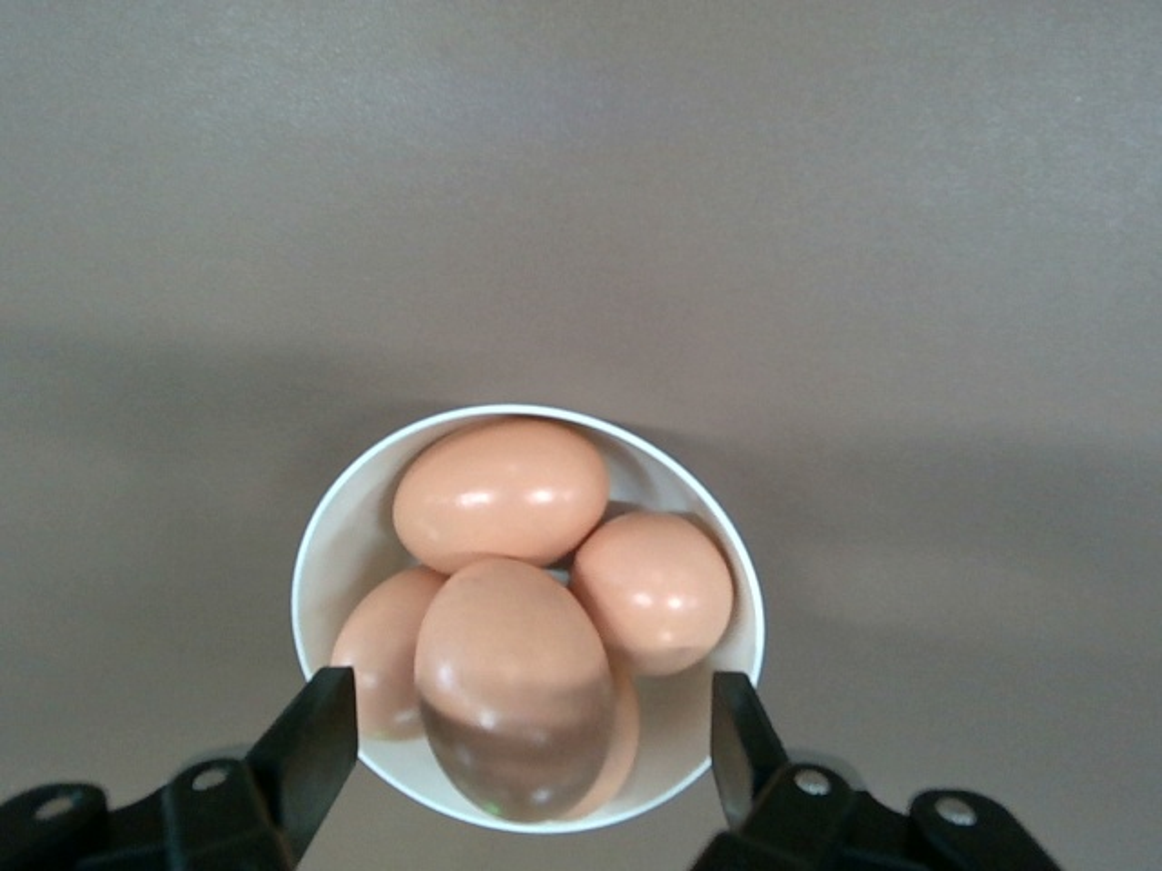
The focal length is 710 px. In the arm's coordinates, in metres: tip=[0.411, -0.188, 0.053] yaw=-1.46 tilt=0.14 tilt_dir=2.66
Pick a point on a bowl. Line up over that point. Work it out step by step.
Bowl: pixel (349, 552)
Where the gripper would land: (539, 693)
Offset right in the picture ≈ -0.056 m
Offset up in the picture ≈ 0.021 m
Picture right, in the arm's axes = (cos(yaw), sin(yaw)) = (cos(-1.46), sin(-1.46)) = (0.111, -0.994)
Picture up, in the arm's axes = (-sin(yaw), cos(yaw)) = (0.994, 0.111)
Move = offset right * picture right + offset up * picture up = -0.056 * (0.111, -0.994) + 0.021 * (0.994, 0.111) = (0.015, 0.058) m
Target = tip + move = (0.411, -0.188) + (0.015, 0.058) = (0.426, -0.130) m
Distance to move = sqrt(0.015^2 + 0.058^2) = 0.060 m
Lined up before moving (within 0.02 m)? 0.060 >= 0.02, so no
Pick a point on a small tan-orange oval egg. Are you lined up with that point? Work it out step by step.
Small tan-orange oval egg: pixel (514, 489)
Where the gripper would land: (539, 693)
Offset right in the picture ≈ -0.008 m
Offset up in the picture ≈ 0.043 m
Picture right, in the arm's axes = (cos(yaw), sin(yaw)) = (cos(-1.46), sin(-1.46)) = (0.111, -0.994)
Picture up, in the arm's axes = (-sin(yaw), cos(yaw)) = (0.994, 0.111)
Move = offset right * picture right + offset up * picture up = -0.008 * (0.111, -0.994) + 0.043 * (0.994, 0.111) = (0.042, 0.013) m
Target = tip + move = (0.411, -0.188) + (0.042, 0.013) = (0.453, -0.175) m
Distance to move = sqrt(0.042^2 + 0.013^2) = 0.044 m
Lined up (within 0.02 m)? 0.044 >= 0.02, so no
